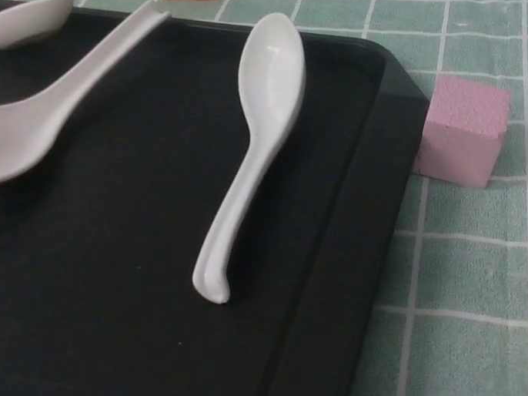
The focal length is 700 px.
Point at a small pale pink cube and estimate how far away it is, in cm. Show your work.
Pixel: (466, 123)
Edges: (451, 181), (476, 82)
Apparent size = √((476 − 451)² + (181 − 82)²) = 102 px
Actual size ≈ 4.6 cm
Depth = focal length × actual size ÷ apparent size = 700 × 4.6 ÷ 102 = 31.6 cm
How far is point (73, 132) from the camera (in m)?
0.360
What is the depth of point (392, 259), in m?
0.290
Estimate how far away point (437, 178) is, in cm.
31.7
